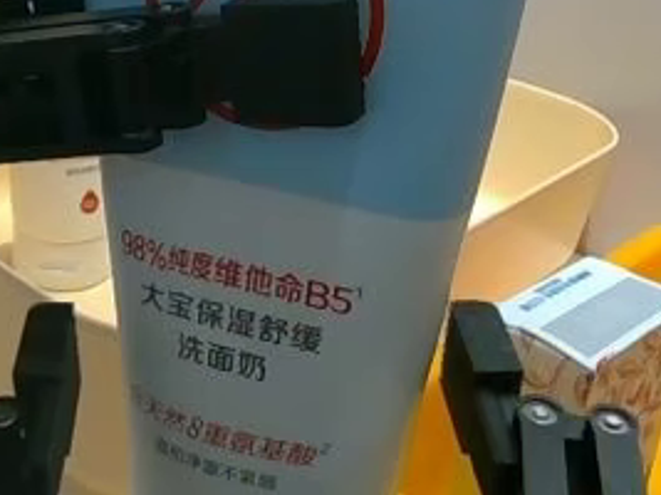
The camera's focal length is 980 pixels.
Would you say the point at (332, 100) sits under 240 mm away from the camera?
Yes.
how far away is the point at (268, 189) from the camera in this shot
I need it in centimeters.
I'd estimate 15.3 cm.
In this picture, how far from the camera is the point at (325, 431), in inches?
Depth: 6.8 in.
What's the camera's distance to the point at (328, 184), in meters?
Its depth is about 0.152 m.
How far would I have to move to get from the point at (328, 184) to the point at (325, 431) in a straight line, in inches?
About 1.8 in apart.
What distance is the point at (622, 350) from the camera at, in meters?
Approximately 0.275 m.
